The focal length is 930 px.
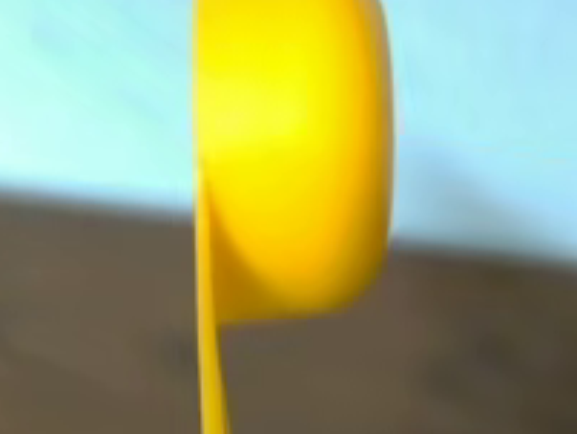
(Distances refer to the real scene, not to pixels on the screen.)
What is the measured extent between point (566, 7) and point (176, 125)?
0.207 m

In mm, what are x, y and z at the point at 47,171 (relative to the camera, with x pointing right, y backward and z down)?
(-147, -558, -28)

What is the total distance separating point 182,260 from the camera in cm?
52.5

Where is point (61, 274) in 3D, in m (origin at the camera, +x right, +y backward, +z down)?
(-0.129, -0.520, 0.033)

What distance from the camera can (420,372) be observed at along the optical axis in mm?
463

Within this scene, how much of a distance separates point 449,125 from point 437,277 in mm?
85

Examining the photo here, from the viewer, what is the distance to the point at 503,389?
45.4 centimetres

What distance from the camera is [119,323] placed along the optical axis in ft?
1.608

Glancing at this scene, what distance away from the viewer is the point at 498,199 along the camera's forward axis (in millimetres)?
502

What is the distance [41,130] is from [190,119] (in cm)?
9.5

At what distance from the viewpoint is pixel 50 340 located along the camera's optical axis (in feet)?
1.582

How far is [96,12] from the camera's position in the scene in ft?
1.569

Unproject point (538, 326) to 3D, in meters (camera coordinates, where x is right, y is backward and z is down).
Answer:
(0.126, -0.483, 0.056)

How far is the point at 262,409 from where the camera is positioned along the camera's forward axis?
17.62 inches

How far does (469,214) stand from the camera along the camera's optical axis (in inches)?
20.15
